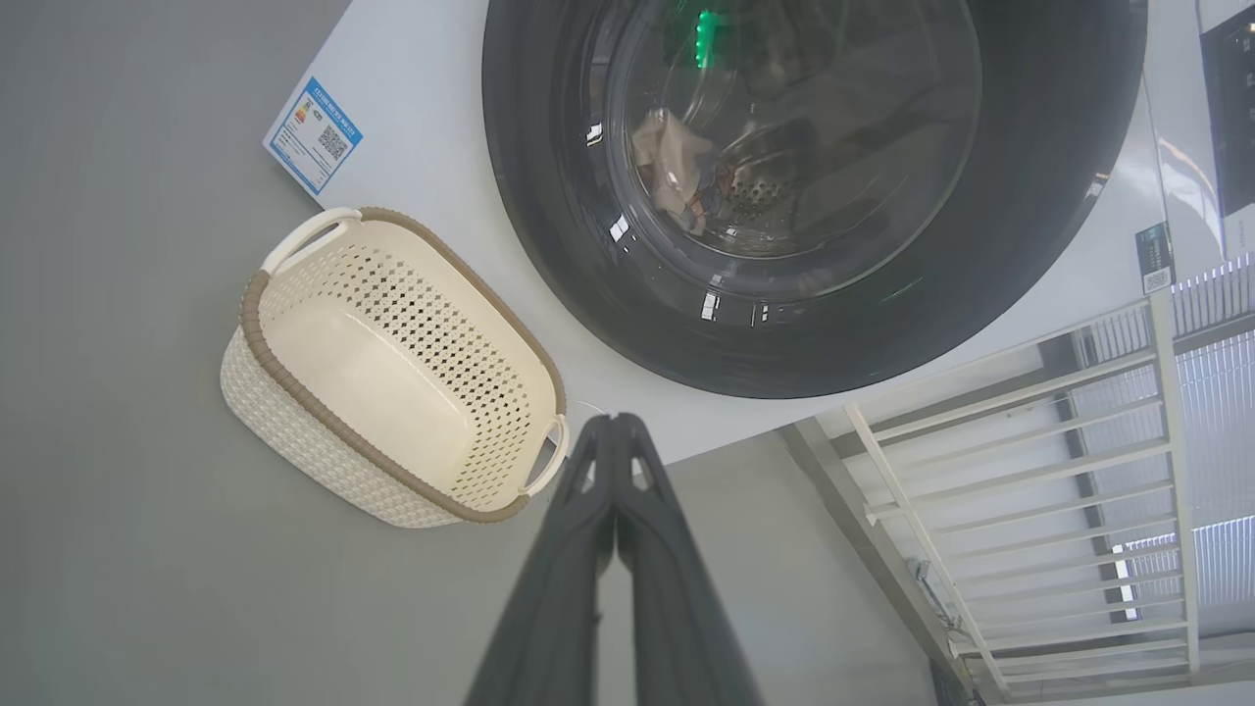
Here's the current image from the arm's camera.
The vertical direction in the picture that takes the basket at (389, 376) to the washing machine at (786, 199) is up.
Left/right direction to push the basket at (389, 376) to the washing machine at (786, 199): right.
